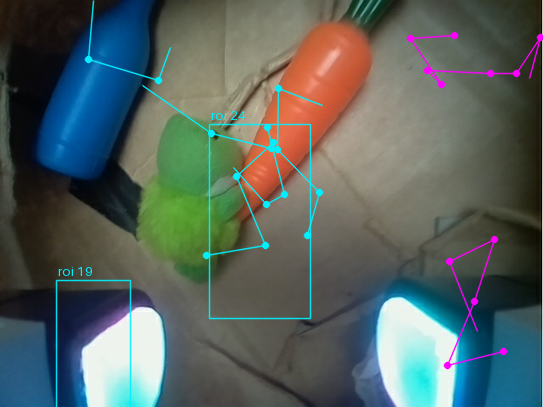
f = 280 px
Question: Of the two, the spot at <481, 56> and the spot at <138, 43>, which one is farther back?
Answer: the spot at <138, 43>

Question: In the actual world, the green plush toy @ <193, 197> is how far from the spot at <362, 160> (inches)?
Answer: 3.0 in

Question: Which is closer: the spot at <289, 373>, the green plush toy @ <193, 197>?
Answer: the green plush toy @ <193, 197>

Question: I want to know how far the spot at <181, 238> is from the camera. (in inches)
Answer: 4.3 in

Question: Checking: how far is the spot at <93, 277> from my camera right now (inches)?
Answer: 6.4 in

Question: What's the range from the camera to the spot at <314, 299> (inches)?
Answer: 5.3 in

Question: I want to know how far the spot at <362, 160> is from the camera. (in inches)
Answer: 4.9 in

